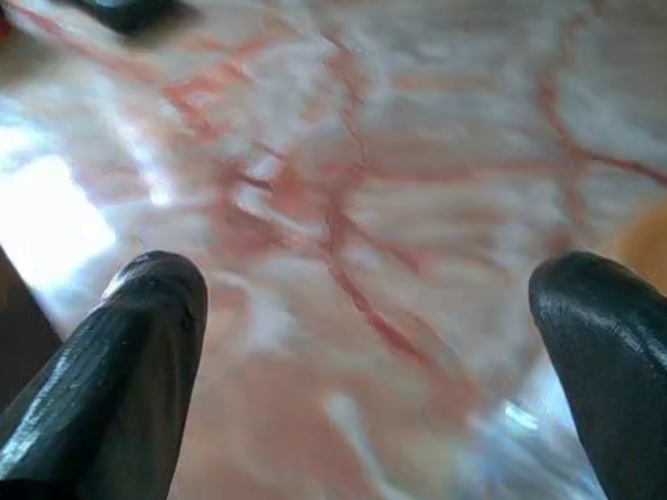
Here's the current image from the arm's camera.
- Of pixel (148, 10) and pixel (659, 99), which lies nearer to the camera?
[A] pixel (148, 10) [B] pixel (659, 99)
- B
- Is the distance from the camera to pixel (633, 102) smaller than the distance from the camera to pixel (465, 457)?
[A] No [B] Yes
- A
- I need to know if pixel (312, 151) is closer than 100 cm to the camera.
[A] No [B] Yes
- B
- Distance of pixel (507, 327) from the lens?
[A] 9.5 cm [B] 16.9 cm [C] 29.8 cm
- C
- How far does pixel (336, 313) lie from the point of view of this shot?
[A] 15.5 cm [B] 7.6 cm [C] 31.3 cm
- C
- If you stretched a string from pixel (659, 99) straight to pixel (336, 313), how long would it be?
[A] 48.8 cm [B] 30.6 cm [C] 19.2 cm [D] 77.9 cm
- B
